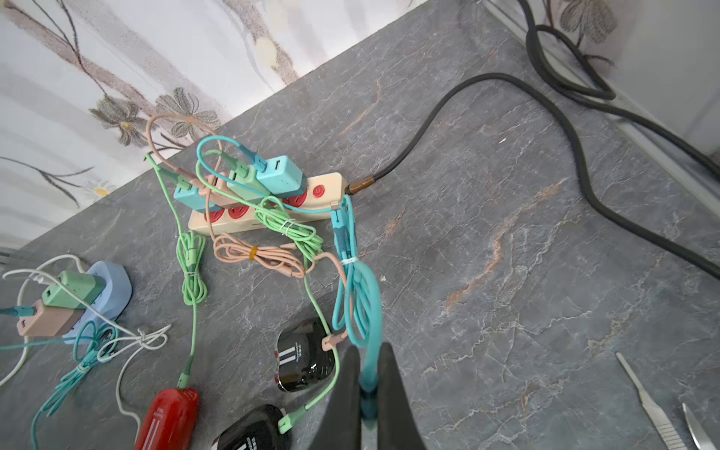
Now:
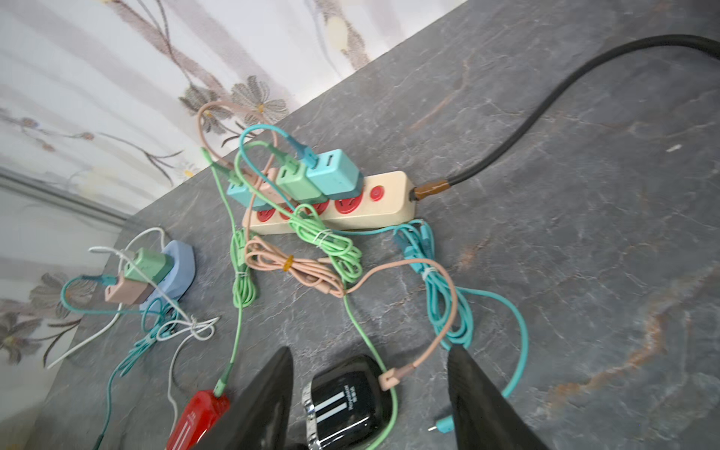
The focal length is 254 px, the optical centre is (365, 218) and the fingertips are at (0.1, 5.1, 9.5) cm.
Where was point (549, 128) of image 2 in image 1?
[436, 131]
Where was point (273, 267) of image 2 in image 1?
[240, 258]
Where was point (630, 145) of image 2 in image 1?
[481, 140]
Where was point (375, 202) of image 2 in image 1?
[317, 198]
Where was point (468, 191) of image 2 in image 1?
[388, 179]
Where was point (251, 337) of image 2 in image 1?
[211, 332]
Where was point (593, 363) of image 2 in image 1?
[469, 275]
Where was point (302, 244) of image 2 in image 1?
[253, 241]
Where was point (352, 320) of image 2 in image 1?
[307, 292]
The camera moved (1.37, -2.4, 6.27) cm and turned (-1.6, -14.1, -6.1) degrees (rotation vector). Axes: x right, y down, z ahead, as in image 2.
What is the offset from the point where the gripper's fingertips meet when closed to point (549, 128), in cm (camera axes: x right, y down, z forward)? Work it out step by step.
Match in image 1: (436, 131)
Lens distortion: small
Corrected for the turn = (436, 131) rotated by (1.6, 14.1, 6.1) degrees = (522, 125)
Parallax in x = 522 - 549 = -27 px
Pixels from centre = 522 - 365 = 157 px
Depth = (focal length * move right - pixels from centre * move ahead) / parallax = (254 * 1.37 - 157 * 6.27) / (-27) = (347.98 - 984.39) / (-27) = -636.41 / (-27) = 23.6 cm
Right of the camera ≈ 17.2 cm
Down from the camera ≈ -7.8 cm
From the fingertips = (right, down, depth) - fingertips = (17.2, -7.8, 23.6) - (0.1, 5.1, 9.5) = (17.1, -12.9, 14.1) cm
Would closing now pinch that exact spot? no
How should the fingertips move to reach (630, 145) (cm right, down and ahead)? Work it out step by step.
Match in image 1: (481, 140)
Lens distortion: small
Corrected for the turn = (481, 140) rotated by (1.6, 14.1, 6.1) degrees = (580, 137)
Parallax in x = 580 - 630 = -50 px
Pixels from centre = 580 - 365 = 215 px
Depth = (focal length * move right - pixels from centre * move ahead) / parallax = (254 * 1.37 - 215 * 6.27) / (-50) = (347.98 - 1348.05) / (-50) = -1000.07 / (-50) = 20.0 cm
Right of the camera ≈ 21.0 cm
Down from the camera ≈ -5.4 cm
From the fingertips = (right, down, depth) - fingertips = (21.0, -5.4, 20.0) - (0.1, 5.1, 9.5) = (20.9, -10.5, 10.5) cm
Would closing now pinch that exact spot? no
